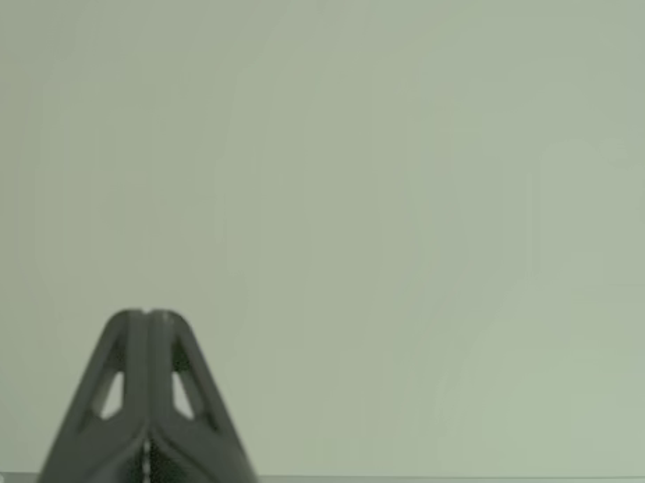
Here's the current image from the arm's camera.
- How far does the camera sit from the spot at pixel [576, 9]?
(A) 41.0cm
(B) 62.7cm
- (B)
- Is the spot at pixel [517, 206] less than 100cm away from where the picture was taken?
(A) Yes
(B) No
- (A)
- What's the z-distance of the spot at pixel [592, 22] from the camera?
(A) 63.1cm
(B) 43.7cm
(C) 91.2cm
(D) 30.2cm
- (A)
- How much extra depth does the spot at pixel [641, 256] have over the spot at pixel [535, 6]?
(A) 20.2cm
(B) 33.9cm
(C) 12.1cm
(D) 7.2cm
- (C)
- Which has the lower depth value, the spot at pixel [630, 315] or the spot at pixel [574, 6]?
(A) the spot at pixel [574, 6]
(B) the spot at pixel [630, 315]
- (A)
